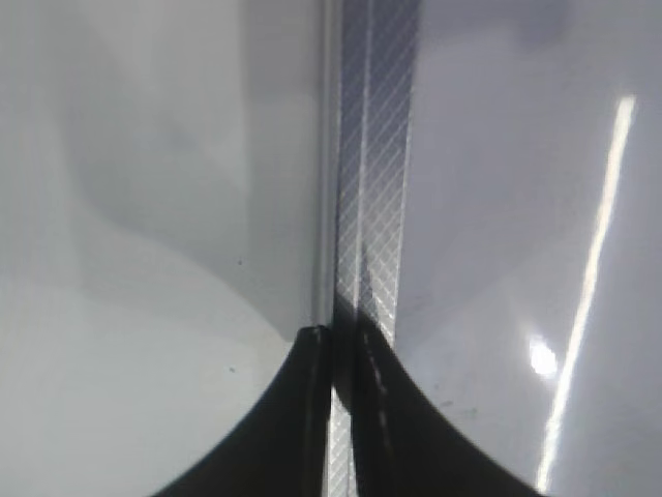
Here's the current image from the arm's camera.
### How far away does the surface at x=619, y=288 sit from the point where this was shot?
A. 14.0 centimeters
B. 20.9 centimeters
A

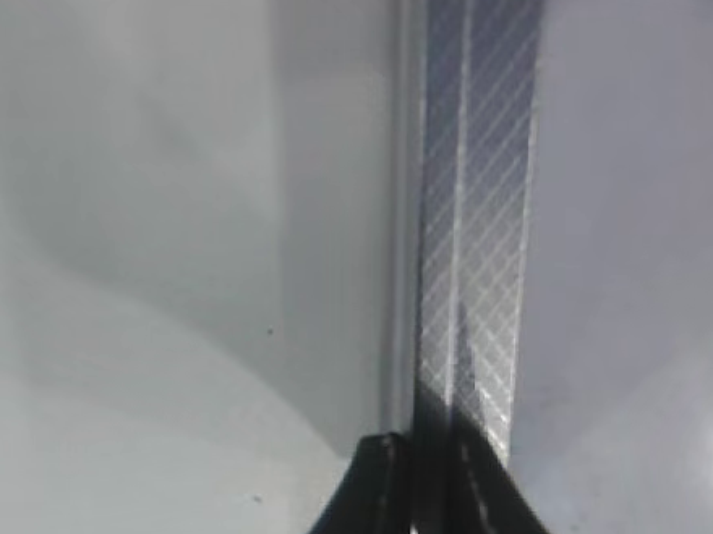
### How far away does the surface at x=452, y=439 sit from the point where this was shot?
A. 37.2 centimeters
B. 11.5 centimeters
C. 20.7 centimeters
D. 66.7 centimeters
B

